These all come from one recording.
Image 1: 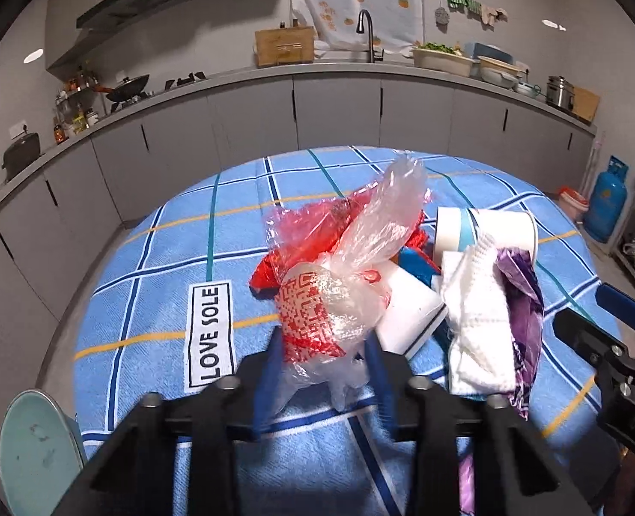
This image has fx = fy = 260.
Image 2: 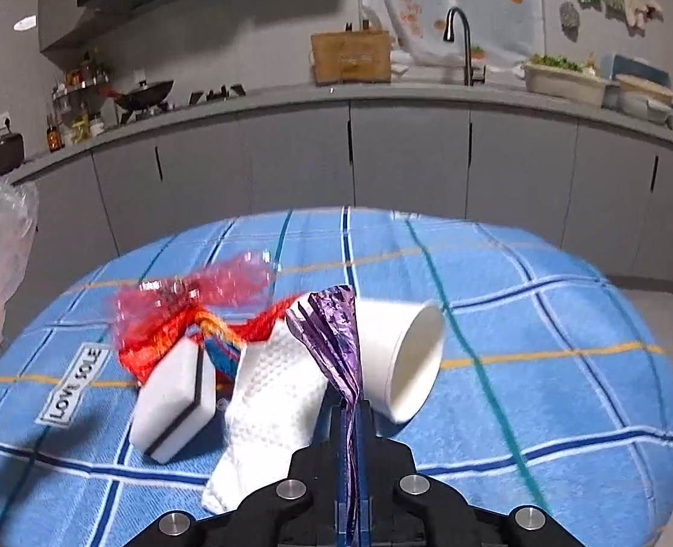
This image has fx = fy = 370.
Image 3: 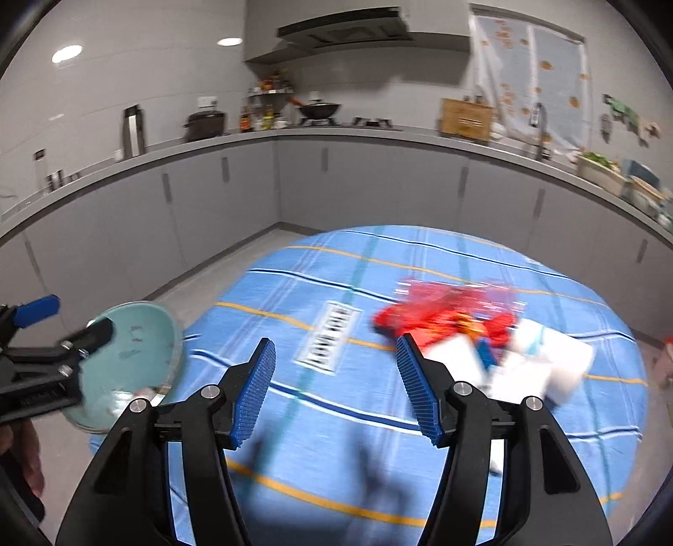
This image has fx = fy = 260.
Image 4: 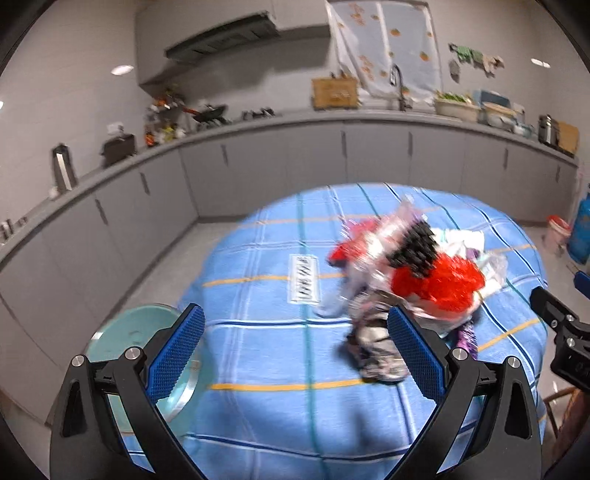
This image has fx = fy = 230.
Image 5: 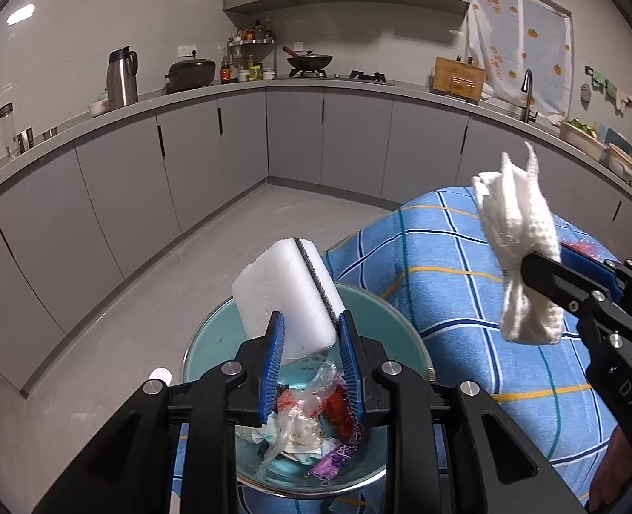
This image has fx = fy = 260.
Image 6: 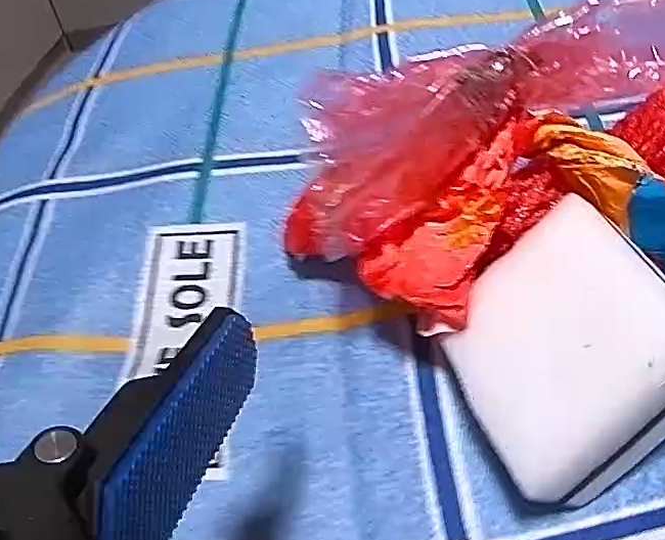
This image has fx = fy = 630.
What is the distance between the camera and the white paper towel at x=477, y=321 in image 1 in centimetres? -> 14.1
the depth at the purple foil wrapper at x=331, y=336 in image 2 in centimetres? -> 13.1
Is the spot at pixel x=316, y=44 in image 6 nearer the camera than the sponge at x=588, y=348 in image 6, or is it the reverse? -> sponge at x=588, y=348 in image 6
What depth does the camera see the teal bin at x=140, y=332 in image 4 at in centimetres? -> 31.4
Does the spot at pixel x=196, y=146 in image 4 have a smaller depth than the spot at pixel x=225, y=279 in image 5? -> No
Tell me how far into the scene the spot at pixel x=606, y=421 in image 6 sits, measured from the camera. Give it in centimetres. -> 12.2
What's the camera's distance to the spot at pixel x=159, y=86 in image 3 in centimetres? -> 112.2
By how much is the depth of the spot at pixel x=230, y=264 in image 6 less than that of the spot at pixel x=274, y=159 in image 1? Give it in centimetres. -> 19.2
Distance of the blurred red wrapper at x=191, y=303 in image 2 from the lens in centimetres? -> 24.7
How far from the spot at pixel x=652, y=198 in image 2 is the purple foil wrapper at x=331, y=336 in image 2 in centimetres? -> 170.8
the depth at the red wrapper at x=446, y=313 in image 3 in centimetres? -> 22.7
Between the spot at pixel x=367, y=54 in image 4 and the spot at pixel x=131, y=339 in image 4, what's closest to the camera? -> spot at pixel x=131, y=339 in image 4
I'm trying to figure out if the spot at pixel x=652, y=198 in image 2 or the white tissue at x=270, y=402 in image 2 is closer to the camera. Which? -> white tissue at x=270, y=402 in image 2
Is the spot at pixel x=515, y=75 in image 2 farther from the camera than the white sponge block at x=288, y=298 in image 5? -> Yes
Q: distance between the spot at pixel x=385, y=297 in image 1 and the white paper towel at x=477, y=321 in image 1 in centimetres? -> 7.0
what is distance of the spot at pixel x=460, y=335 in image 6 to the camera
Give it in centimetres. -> 15.9
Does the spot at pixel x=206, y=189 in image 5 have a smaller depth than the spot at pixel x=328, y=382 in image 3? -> No
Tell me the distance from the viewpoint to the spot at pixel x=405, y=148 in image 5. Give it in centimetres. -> 134.6
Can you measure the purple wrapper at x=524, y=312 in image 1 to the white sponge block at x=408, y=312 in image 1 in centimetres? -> 9.0
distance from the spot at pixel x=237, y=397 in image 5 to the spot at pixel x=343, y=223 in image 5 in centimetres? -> 147.7
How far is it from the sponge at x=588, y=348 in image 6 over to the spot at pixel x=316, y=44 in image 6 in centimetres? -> 21.9
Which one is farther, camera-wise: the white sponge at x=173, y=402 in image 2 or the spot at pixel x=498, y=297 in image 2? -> spot at pixel x=498, y=297 in image 2
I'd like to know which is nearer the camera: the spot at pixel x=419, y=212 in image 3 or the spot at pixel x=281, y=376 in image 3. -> spot at pixel x=281, y=376 in image 3
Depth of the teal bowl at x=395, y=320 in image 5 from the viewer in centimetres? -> 25.0
